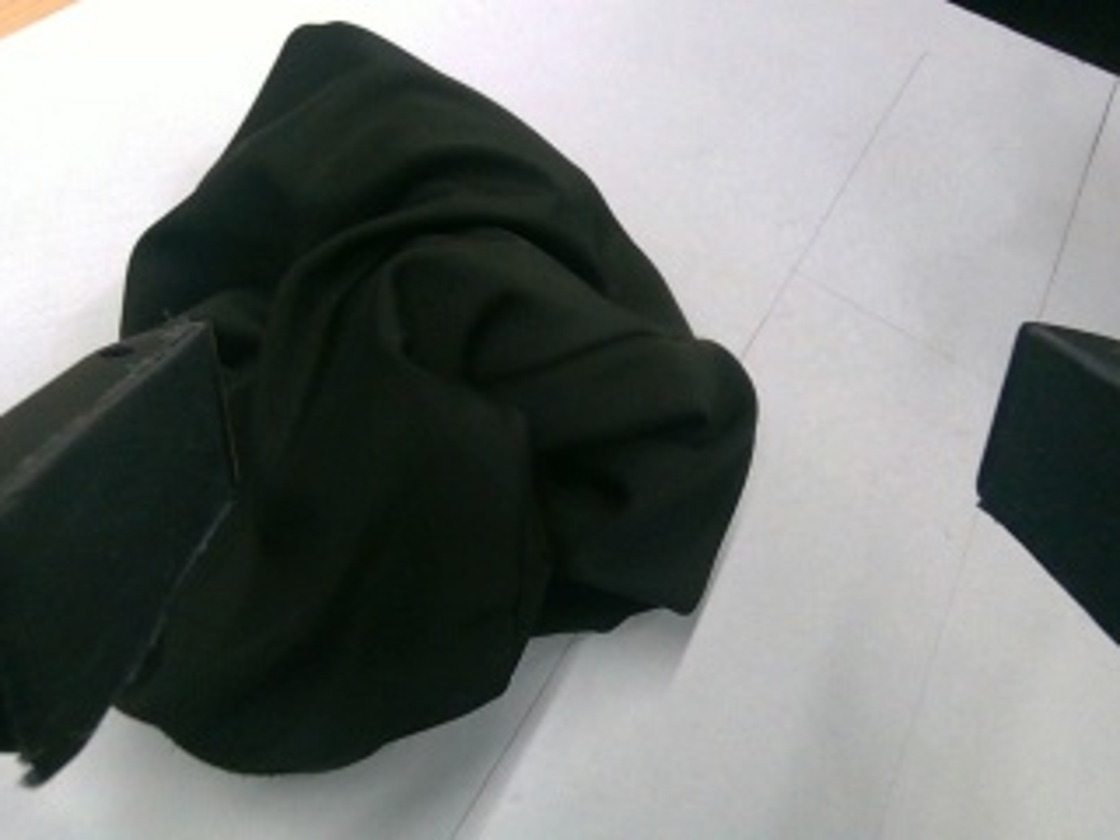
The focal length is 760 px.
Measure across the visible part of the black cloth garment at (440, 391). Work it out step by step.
Physical span ≈ 17.0 cm
Edge pixels: (180, 742), (593, 186)
Span in pixels = √((593 − 180)² + (742 − 186)²) = 693 px
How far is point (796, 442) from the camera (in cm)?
25.3
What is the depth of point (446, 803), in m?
0.183
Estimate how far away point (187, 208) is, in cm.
20.4
